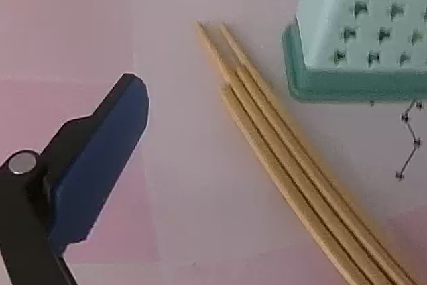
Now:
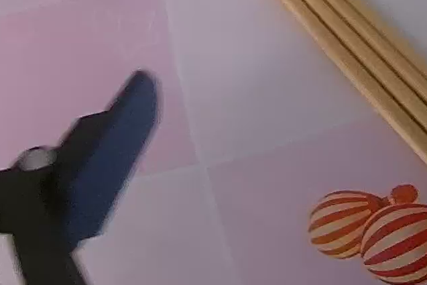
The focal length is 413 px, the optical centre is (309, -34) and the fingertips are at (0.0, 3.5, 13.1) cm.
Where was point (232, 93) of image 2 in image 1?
[193, 206]
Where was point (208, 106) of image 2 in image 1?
[172, 214]
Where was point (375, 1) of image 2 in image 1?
[321, 143]
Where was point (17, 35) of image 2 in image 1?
out of view
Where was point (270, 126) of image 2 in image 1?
[224, 240]
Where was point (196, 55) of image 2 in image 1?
[162, 166]
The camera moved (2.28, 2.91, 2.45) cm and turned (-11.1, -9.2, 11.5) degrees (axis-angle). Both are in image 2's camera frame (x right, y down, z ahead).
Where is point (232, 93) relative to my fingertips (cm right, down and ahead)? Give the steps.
In image 1: (193, 206)
Lens distortion: too large to triangulate
Estimated depth ≈ 14.6 cm
Right of the camera ≈ -2.9 cm
Down from the camera ≈ 4.7 cm
Offset = (right, down, depth) - fingertips = (-2.9, 4.7, 14.6) - (0.0, 3.5, 13.1) = (-2.9, 1.2, 1.5) cm
If I closed now, would that point be between the fingertips? maybe
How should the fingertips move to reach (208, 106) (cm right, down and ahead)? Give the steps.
In image 1: (172, 214)
Lens distortion: too large to triangulate
Estimated depth ≈ 14.2 cm
Right of the camera ≈ -3.7 cm
Down from the camera ≈ 5.1 cm
Offset = (right, down, depth) - fingertips = (-3.7, 5.1, 14.2) - (0.0, 3.5, 13.1) = (-3.7, 1.6, 1.1) cm
If I closed now, would that point be between the fingertips? no
